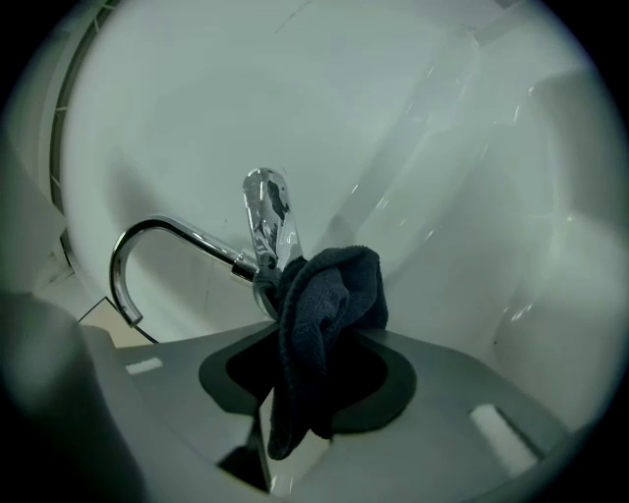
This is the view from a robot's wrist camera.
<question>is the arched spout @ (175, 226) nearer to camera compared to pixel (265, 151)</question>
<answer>Yes.</answer>
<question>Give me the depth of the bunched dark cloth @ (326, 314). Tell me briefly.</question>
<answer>Approximately 7.6 cm.</answer>
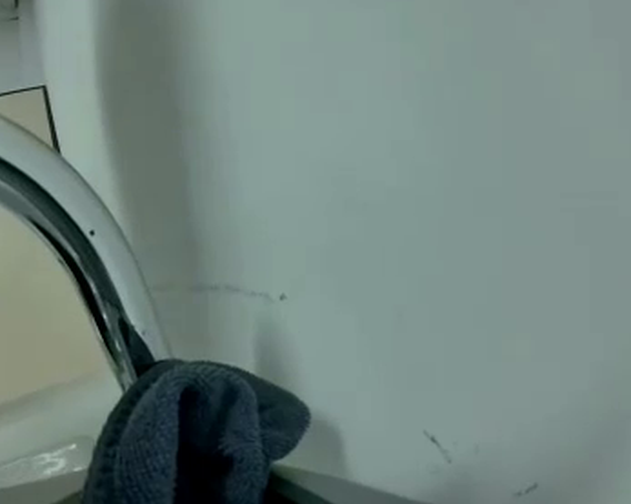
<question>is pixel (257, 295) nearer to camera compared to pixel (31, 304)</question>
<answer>Yes.</answer>
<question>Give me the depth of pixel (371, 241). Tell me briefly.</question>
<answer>Approximately 9.3 cm.</answer>
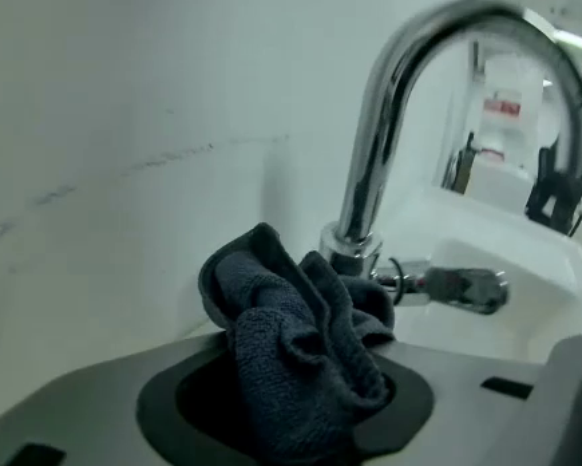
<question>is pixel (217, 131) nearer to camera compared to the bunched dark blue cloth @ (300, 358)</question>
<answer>No.</answer>
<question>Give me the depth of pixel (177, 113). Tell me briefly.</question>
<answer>Approximately 8.5 cm.</answer>
